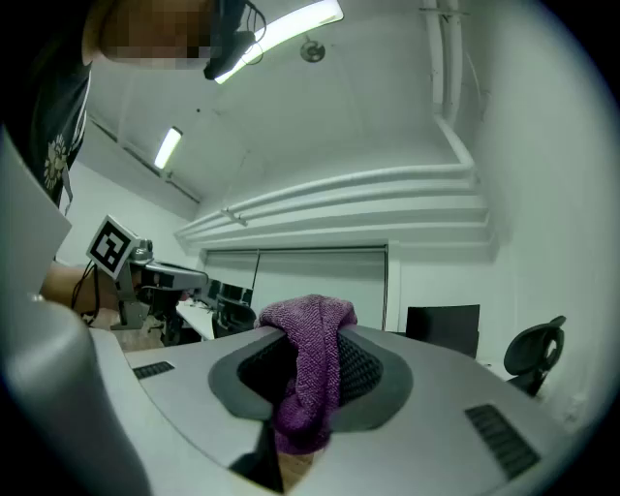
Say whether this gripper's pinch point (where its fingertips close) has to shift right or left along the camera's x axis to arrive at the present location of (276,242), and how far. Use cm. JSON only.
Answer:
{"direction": "left", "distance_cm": 45.5}

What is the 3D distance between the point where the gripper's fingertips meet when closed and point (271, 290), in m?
1.904

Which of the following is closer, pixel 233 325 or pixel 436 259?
pixel 233 325

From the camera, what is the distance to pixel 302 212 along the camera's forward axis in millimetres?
1650

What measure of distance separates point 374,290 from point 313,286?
2.194 ft

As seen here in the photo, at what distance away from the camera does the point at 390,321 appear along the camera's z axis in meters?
1.015

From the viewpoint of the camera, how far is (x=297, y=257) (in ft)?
6.111

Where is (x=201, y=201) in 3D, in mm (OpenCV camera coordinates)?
(-3132, -1283, 3405)

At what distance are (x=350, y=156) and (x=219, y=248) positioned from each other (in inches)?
108.63

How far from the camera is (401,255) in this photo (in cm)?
117.8

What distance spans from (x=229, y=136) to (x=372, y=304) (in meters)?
3.110

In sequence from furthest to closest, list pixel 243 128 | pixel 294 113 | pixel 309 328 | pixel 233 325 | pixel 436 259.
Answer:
pixel 243 128 → pixel 294 113 → pixel 436 259 → pixel 233 325 → pixel 309 328

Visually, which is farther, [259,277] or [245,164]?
[245,164]

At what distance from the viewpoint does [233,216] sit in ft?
5.500

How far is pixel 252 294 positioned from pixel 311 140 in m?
2.416

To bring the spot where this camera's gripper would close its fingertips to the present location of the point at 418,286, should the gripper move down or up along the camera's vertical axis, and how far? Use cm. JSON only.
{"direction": "down", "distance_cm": 26.7}

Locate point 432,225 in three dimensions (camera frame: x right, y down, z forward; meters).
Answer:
(1.110, -0.209, 1.124)

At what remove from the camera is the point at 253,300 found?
1925 mm

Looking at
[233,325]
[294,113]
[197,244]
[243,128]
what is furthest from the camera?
[197,244]

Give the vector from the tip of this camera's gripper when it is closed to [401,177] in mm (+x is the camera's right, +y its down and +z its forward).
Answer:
(595, -518, 721)

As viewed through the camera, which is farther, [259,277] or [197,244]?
[197,244]

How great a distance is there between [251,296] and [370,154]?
2506 mm

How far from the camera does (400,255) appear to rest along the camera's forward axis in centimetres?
117.3

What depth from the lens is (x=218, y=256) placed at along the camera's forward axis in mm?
2662

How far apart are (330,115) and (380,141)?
74.0cm

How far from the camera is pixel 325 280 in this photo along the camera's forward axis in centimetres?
160.7

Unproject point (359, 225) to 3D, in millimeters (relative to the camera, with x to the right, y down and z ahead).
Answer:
(480, -230, 1440)
